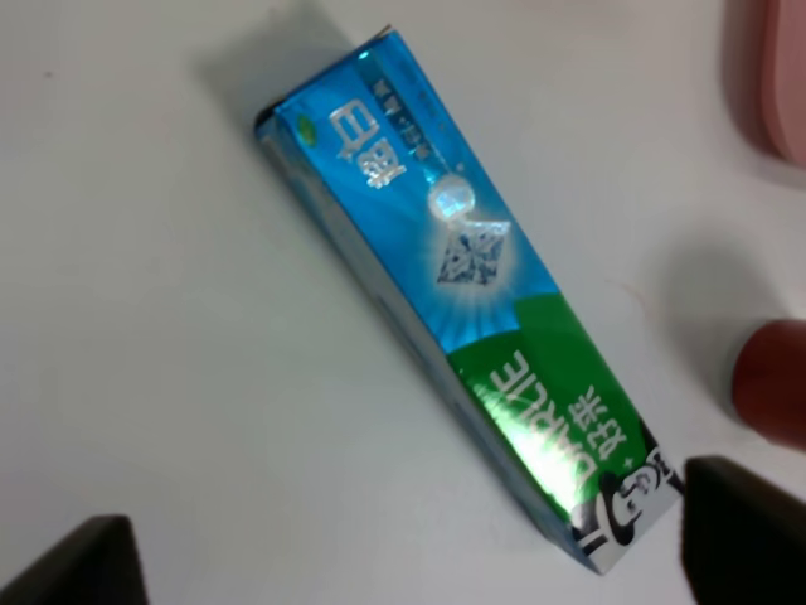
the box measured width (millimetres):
65
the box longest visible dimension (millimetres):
232
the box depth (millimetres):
277
